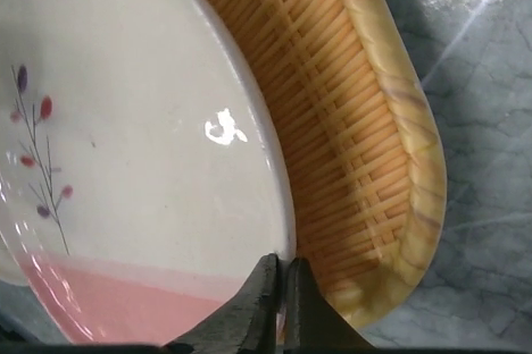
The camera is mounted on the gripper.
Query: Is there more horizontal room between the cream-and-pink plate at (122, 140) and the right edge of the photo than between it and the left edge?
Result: yes
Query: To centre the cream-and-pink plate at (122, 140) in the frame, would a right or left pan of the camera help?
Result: left
